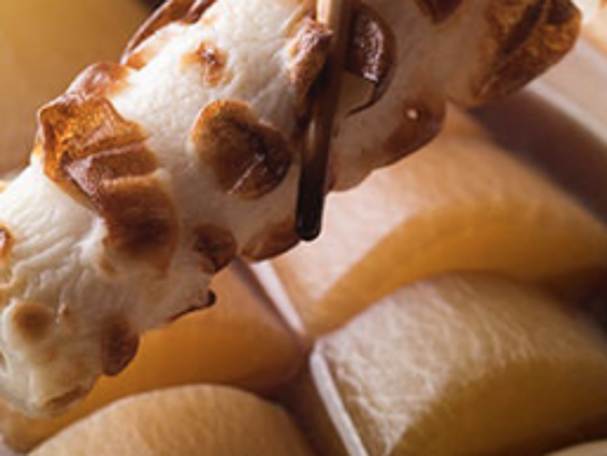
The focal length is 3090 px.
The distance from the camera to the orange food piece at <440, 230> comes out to 604 mm.
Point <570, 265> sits 617 mm from the camera.
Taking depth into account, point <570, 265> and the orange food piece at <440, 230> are 31 mm apart.
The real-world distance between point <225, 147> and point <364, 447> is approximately 91 mm.
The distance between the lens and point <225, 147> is 510 mm.
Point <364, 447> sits 578 mm from the camera.
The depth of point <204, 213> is 515 mm.
